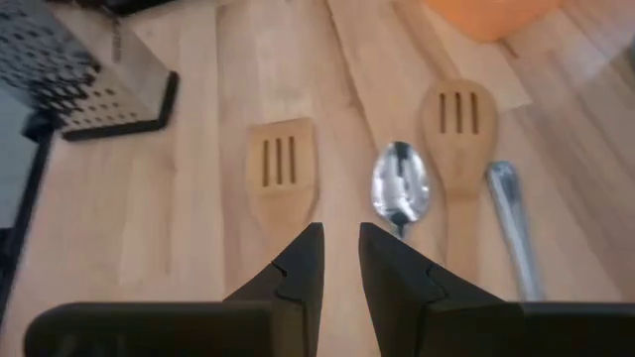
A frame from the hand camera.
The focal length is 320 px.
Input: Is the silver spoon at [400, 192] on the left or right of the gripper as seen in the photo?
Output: right
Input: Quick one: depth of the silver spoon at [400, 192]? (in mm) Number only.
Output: 231
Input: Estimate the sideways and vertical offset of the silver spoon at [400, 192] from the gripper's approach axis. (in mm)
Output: right: 50, down: 34
